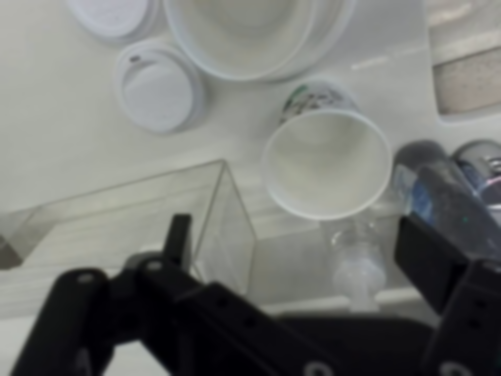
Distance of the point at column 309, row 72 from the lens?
about 0.344 m
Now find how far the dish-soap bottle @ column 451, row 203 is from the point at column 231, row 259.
about 0.187 m
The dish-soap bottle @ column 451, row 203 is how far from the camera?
about 0.283 m
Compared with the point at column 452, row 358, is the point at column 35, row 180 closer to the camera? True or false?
false
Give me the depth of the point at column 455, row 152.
about 0.376 m
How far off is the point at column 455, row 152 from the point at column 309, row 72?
about 0.159 m
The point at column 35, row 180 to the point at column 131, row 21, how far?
about 0.239 m
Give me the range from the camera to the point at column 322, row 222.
about 0.362 m
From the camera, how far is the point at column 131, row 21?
about 0.318 m
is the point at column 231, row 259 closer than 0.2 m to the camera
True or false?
false
